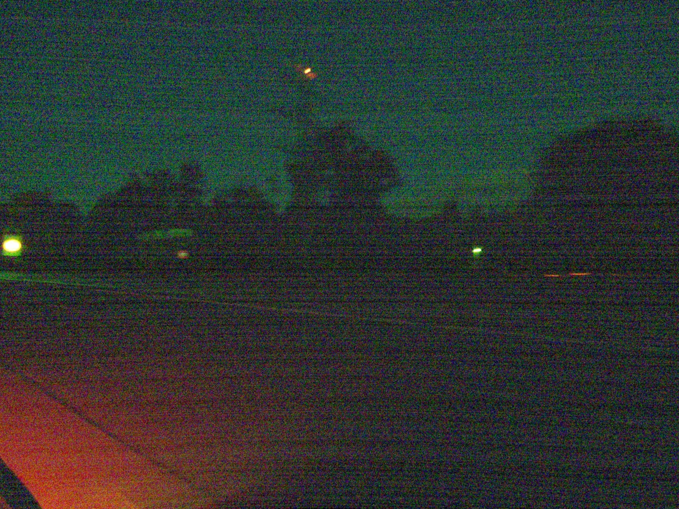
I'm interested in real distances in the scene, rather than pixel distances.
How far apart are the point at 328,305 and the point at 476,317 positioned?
4.41m

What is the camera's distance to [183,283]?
1779 centimetres

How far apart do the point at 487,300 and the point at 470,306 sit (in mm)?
401

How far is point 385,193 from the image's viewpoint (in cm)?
7491

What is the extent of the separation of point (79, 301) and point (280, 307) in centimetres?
849

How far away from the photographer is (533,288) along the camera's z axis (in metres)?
8.92

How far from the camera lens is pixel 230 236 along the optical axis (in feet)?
258

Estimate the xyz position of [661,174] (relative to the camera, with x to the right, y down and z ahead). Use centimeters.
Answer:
(3674, -891, 4932)

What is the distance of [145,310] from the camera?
1256 cm

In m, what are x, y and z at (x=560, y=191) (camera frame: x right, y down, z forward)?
(28.52, -7.99, 55.54)

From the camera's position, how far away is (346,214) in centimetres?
6619

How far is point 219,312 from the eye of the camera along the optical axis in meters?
11.7

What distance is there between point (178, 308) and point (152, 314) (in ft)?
4.48

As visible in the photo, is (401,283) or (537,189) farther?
(537,189)

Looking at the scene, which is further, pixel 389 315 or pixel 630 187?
pixel 630 187

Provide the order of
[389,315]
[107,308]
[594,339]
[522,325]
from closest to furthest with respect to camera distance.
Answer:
[594,339] < [522,325] < [389,315] < [107,308]

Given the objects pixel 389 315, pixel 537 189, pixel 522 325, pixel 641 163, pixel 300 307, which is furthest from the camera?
pixel 537 189

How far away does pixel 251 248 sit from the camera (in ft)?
216

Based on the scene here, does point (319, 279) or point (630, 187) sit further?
point (630, 187)

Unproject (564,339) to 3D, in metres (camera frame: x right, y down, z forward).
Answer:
(3.87, 1.42, 7.41)

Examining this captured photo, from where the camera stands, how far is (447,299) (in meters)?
10.1

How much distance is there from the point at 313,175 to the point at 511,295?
69.0 meters

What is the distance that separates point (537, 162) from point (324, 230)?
3416cm
